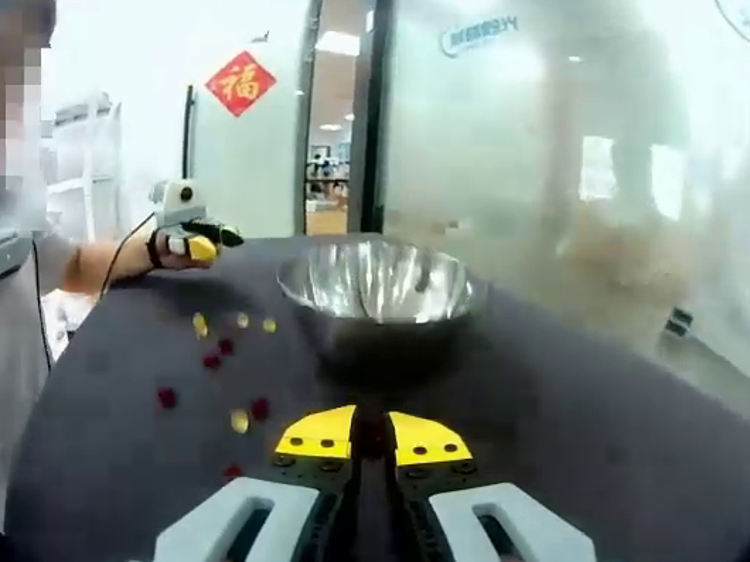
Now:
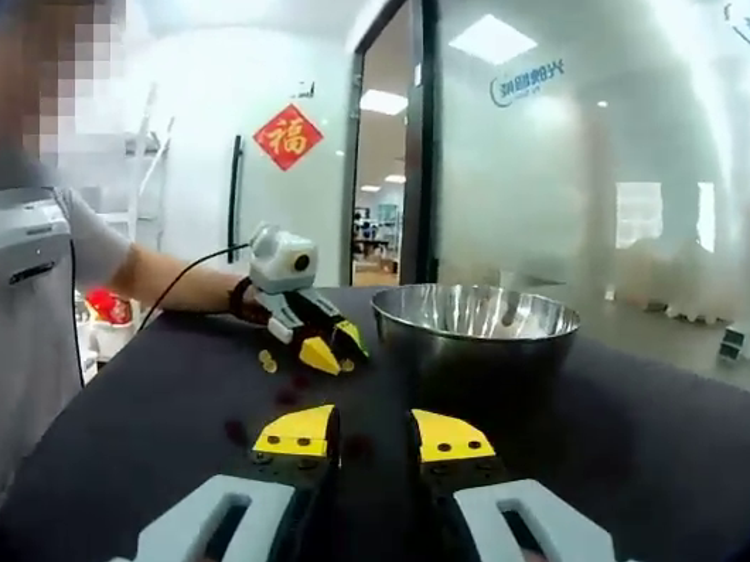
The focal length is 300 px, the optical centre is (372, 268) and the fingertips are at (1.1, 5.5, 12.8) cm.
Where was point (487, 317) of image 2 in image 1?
[398, 283]
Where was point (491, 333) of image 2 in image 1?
[402, 300]
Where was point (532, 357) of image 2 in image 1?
[432, 332]
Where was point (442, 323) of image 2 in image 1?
[355, 286]
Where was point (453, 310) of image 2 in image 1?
[366, 273]
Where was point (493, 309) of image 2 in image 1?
[405, 273]
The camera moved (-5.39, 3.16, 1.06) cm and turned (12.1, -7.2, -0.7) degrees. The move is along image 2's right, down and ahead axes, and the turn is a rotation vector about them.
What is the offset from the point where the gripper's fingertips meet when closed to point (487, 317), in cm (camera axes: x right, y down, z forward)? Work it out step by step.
In image 1: (398, 283)
Lens distortion: too large to triangulate
Depth by eye ≈ 31.2 cm
Right of the camera ≈ 12.7 cm
Down from the camera ≈ 5.5 cm
Offset = (right, down, depth) - fingertips = (12.7, 5.5, 31.2) - (1.1, 5.5, 12.8) = (11.6, 0.0, 18.4) cm
Would the fingertips close on that exact spot? no
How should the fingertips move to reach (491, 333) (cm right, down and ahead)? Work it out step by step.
In image 1: (402, 300)
Lens distortion: too large to triangulate
Depth by eye ≈ 30.1 cm
Right of the camera ≈ 12.8 cm
Down from the camera ≈ 7.0 cm
Offset = (right, down, depth) - fingertips = (12.8, 7.0, 30.1) - (1.1, 5.5, 12.8) = (11.7, 1.5, 17.3) cm
Would the fingertips close on that exact spot? no
